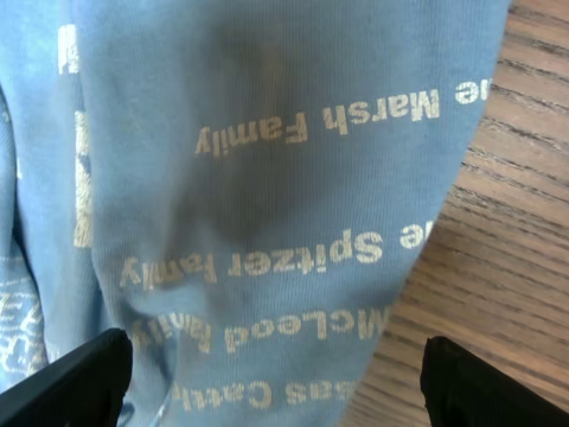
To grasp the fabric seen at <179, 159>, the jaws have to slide left.
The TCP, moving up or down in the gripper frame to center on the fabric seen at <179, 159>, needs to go 4.0cm up.
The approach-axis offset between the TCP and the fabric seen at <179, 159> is 2.8cm.
